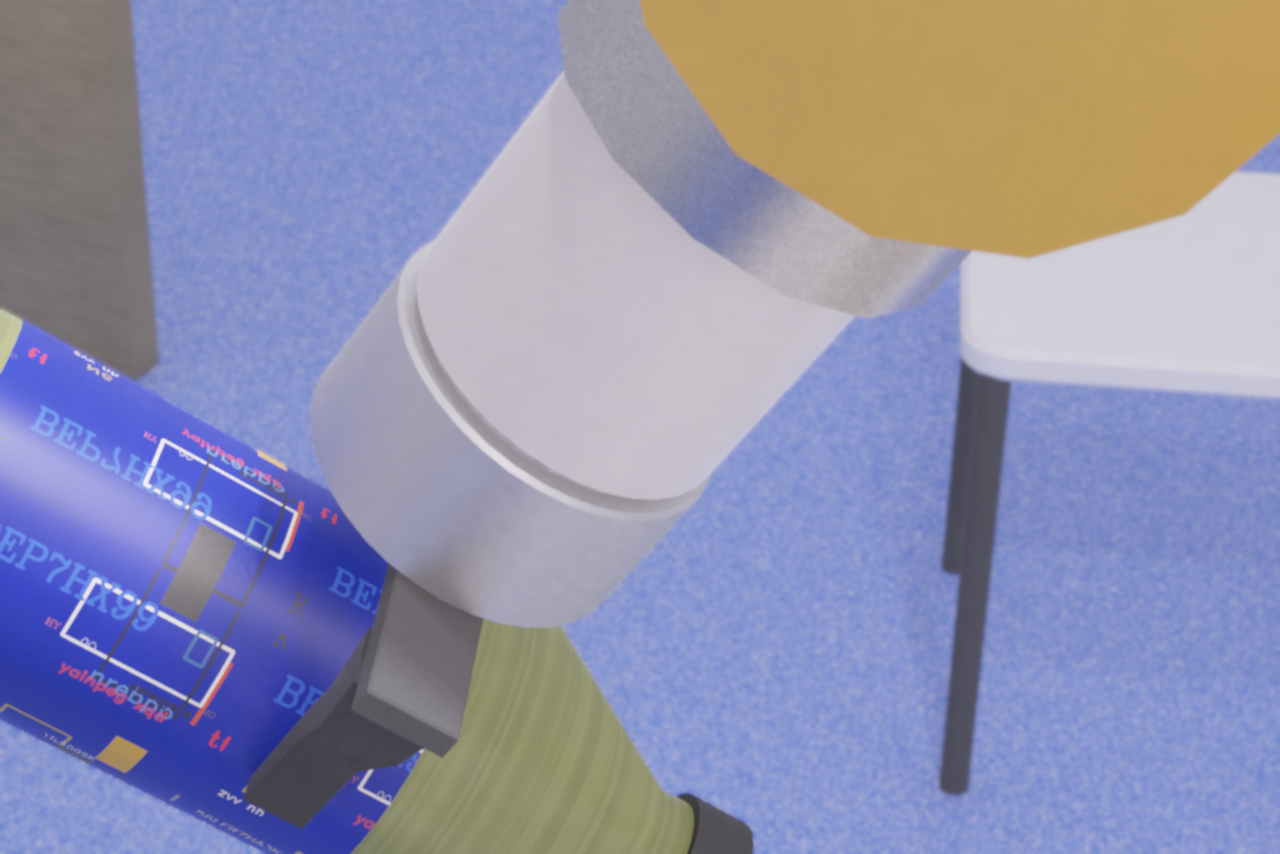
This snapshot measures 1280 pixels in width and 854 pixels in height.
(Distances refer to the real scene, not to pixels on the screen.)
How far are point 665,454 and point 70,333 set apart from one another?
265.4 cm

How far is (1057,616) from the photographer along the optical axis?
257.6 cm

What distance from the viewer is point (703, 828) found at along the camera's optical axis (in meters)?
0.494

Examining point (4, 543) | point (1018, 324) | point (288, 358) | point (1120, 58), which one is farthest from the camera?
point (288, 358)

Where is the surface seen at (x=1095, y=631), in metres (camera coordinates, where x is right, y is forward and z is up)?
(0.460, 2.554, -0.206)

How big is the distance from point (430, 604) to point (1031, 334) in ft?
5.677

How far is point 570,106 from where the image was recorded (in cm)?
38.9

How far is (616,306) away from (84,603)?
0.115 metres

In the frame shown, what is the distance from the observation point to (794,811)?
2285 mm

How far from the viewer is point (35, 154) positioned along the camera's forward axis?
287.1cm

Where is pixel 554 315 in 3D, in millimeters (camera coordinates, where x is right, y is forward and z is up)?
(-13, 391, 17)

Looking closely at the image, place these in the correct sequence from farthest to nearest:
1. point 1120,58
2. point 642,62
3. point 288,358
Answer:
point 288,358
point 642,62
point 1120,58

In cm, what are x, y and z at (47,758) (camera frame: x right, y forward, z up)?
(-54.6, 233.0, -30.5)

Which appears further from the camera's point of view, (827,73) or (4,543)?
(4,543)

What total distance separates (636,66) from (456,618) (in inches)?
4.15

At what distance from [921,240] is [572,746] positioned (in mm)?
162

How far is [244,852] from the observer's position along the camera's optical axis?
7.274 ft

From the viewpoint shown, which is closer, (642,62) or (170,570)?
(642,62)

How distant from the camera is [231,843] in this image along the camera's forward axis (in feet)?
7.308

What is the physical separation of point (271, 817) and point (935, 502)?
7.696 feet

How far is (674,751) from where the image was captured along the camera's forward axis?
2.361 metres

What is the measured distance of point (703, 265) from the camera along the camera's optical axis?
0.379 metres
